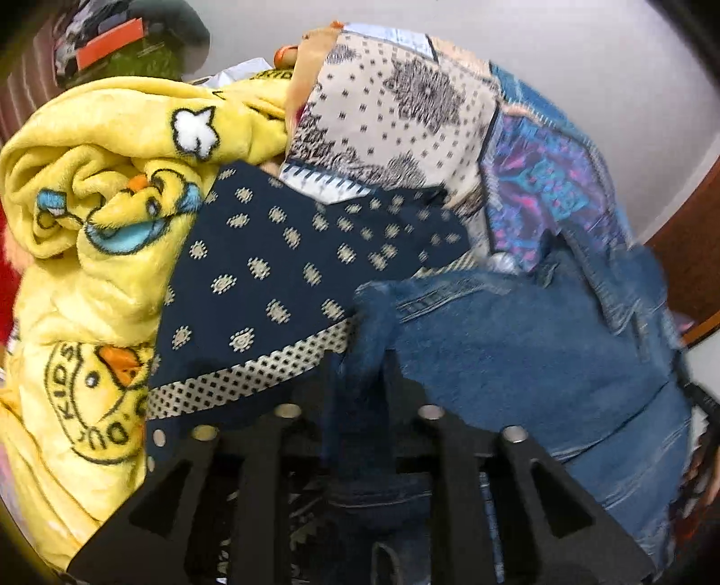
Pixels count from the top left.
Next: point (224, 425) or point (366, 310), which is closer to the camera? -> Point (224, 425).
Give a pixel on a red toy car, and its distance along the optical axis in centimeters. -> No red toy car in view.
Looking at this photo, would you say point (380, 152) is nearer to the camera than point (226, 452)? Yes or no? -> No.
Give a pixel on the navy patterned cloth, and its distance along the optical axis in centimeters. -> (279, 270), 13.8 centimetres
